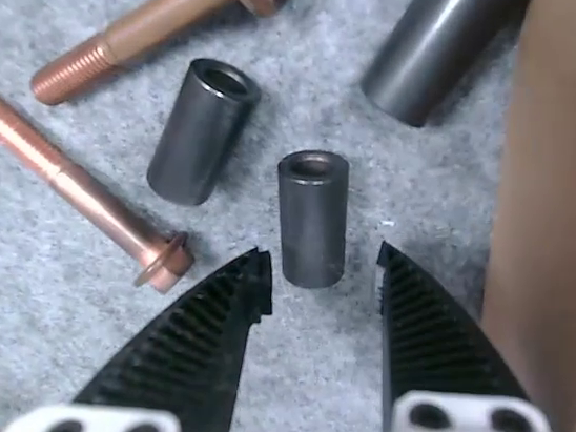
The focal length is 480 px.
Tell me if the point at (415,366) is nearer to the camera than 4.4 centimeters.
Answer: no
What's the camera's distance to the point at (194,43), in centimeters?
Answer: Estimated at 11.8 centimeters.
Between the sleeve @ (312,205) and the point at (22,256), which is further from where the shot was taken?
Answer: The point at (22,256), it's more distant.
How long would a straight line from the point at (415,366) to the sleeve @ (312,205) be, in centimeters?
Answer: Looks like 4.4 centimeters.
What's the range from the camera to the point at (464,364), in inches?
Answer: Looks like 3.5 inches.
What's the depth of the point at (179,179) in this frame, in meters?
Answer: Close to 0.119 meters.
